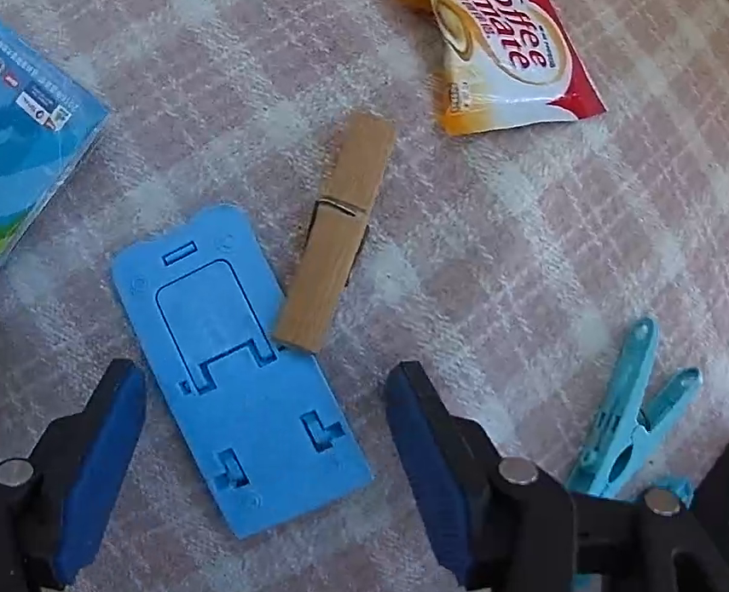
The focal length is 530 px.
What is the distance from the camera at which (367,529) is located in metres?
0.134

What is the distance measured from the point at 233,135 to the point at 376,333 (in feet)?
0.215

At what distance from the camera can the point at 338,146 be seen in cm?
13.8

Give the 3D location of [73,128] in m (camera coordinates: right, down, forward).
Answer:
(-0.080, -0.046, 0.124)

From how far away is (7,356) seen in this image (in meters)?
0.122

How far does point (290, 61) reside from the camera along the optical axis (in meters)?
0.136

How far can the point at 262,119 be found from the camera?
134 millimetres

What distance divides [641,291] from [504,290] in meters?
0.053

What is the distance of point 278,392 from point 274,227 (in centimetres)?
4.3

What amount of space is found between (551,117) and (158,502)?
6.30 inches

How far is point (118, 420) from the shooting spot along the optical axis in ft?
0.321

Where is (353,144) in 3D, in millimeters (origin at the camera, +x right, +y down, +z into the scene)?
(-2, -40, 135)

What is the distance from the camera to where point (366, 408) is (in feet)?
0.452

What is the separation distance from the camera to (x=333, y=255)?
13.3 cm

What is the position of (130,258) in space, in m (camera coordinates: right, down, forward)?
(-0.061, -0.009, 0.128)

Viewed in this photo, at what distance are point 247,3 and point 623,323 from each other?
5.95 inches

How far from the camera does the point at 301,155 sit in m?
0.136

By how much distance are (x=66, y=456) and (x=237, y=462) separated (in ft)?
0.183
